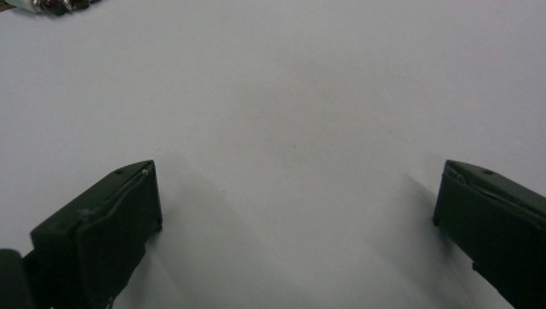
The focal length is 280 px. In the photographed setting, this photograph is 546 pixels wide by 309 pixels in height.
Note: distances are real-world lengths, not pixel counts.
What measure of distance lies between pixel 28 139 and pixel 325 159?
11.6 centimetres

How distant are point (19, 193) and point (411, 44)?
17.1 cm

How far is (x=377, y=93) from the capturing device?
11.7 centimetres

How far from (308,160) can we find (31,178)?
0.10 m

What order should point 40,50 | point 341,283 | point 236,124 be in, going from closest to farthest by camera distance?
point 341,283
point 236,124
point 40,50

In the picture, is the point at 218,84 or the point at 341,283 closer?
the point at 341,283

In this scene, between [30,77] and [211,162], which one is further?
[30,77]

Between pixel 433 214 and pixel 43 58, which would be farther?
pixel 43 58

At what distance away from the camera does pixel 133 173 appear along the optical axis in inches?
2.92

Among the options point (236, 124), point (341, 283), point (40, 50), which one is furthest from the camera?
point (40, 50)

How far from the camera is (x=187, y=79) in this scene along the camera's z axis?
12.2 cm

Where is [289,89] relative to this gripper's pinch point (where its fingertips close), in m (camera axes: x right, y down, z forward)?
(-0.002, -0.034, 0.006)

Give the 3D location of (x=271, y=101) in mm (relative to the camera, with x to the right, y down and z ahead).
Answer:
(-1, -22, 116)

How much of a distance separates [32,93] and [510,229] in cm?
17.1

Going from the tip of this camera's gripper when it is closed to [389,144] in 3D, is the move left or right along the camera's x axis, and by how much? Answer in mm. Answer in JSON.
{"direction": "right", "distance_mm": 36}

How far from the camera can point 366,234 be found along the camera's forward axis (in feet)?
0.30

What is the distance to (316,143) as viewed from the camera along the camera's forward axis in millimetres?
107

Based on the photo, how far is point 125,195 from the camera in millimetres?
67

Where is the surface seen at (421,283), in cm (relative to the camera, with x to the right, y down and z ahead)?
(4.6, 4.0, 8.6)

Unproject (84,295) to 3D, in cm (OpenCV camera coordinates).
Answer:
(-3.7, 2.8, 5.5)

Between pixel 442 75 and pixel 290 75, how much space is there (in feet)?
0.22

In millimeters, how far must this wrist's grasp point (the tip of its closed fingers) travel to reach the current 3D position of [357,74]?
51

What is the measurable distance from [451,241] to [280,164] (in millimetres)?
62

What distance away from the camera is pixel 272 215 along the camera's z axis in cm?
9.5

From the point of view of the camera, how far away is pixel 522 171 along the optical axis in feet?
0.33

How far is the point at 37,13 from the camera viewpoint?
0.14 metres

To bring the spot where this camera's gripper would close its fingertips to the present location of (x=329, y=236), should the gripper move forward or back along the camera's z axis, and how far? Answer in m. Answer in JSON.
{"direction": "back", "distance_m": 0.020}
